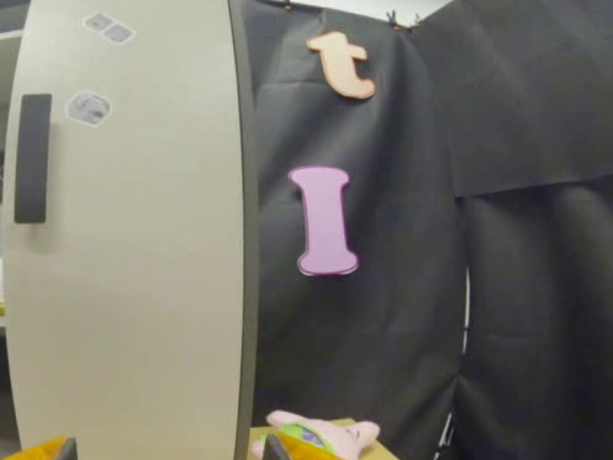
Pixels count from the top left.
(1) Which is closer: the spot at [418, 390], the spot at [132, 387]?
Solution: the spot at [132, 387]
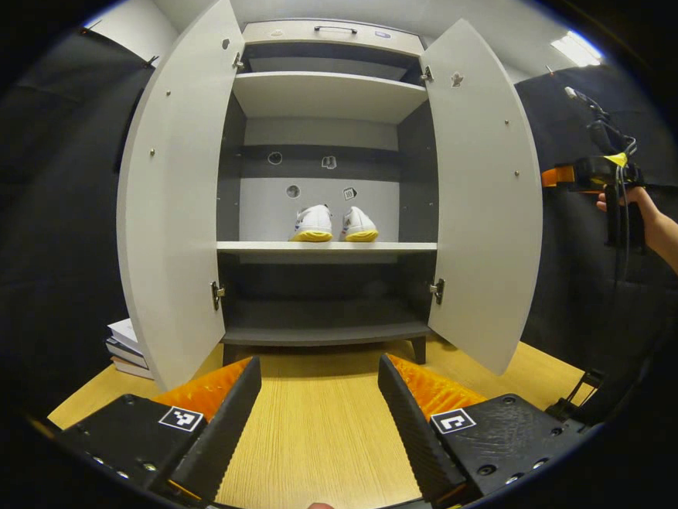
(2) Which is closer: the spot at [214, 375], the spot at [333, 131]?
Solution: the spot at [214, 375]
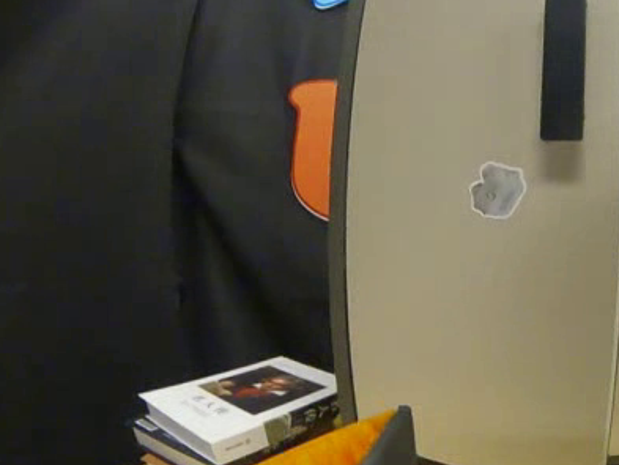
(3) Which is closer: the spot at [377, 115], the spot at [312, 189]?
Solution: the spot at [377, 115]
